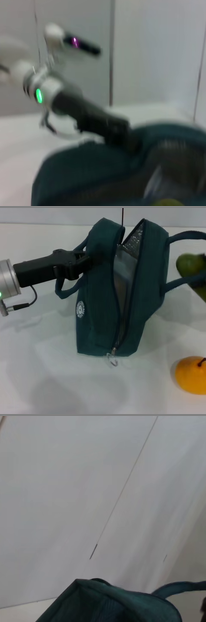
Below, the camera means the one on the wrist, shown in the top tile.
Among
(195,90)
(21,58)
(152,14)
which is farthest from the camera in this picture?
(152,14)

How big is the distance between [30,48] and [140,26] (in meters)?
0.669

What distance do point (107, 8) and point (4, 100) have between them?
2.499 feet

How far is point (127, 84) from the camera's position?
137.3 cm

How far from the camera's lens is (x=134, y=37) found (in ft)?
3.900

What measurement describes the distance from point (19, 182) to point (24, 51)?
0.243 meters

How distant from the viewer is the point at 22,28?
145.3cm

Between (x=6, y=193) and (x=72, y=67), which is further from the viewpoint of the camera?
(x=72, y=67)

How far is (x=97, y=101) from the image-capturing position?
5.577 feet

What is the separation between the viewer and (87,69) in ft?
5.258

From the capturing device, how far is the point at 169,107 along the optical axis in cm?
82.6

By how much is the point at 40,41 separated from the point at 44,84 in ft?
3.668

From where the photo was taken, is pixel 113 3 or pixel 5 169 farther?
pixel 113 3

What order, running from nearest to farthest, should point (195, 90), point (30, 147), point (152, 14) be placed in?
point (30, 147), point (195, 90), point (152, 14)

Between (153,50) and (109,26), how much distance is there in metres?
0.586

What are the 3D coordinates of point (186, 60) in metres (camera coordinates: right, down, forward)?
(0.229, -0.115, 0.779)

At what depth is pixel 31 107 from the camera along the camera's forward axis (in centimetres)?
165.8

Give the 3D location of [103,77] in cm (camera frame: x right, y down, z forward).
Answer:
(0.1, -14.8, 164.0)

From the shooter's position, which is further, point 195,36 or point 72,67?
point 72,67

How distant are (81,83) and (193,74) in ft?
3.116

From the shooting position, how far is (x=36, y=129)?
0.709 m

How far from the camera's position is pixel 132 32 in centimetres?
120.7

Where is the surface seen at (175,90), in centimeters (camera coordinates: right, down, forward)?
(22.0, -3.9, 86.7)
